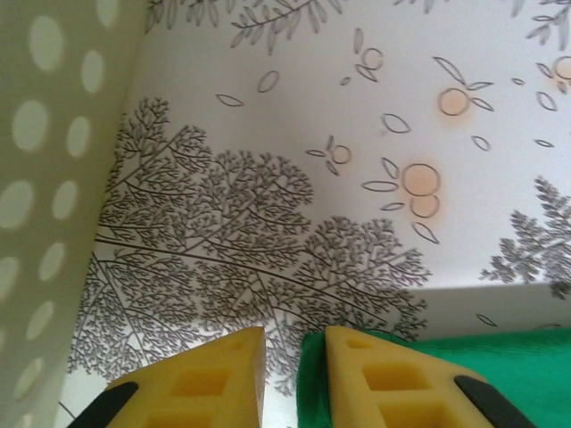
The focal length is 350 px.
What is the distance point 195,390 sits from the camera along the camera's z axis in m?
0.074

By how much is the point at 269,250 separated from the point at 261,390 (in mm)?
40

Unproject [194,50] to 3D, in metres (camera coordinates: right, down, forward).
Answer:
(-0.027, -0.047, 0.099)

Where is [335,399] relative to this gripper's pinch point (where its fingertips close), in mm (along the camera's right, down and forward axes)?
(10, 12, -8)

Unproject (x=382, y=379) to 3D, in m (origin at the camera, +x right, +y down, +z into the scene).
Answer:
(0.020, 0.035, 0.073)

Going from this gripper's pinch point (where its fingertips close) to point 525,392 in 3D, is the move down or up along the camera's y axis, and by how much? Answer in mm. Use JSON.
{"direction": "down", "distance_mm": 17}

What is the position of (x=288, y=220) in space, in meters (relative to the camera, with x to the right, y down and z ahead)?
(0.000, 0.002, 0.103)

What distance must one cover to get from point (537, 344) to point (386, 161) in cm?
7.0

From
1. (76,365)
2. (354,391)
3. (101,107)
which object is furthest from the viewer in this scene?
(76,365)

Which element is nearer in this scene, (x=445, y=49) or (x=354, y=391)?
(x=354, y=391)

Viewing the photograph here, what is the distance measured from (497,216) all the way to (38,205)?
117mm

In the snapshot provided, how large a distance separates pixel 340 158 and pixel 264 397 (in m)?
0.077

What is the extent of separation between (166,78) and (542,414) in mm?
146

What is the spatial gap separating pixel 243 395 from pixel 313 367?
0.043 m

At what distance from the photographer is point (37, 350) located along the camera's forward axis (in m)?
0.084

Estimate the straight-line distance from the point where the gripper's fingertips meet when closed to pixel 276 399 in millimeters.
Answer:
27

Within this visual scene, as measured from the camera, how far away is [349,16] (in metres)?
0.098

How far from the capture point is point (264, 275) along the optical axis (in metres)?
0.104

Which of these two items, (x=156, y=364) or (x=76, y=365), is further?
(x=76, y=365)

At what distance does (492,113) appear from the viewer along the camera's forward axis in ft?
0.327

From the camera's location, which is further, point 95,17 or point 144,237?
point 144,237

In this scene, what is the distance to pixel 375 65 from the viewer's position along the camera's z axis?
9.9cm

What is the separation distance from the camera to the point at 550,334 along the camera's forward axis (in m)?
0.103

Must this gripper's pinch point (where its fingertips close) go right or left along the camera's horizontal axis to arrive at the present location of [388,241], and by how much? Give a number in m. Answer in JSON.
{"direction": "right", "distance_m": 0.028}

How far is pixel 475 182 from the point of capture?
101 mm

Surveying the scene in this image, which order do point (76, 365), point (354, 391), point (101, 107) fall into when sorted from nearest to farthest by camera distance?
point (354, 391)
point (101, 107)
point (76, 365)

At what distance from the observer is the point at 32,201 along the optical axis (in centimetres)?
6.7
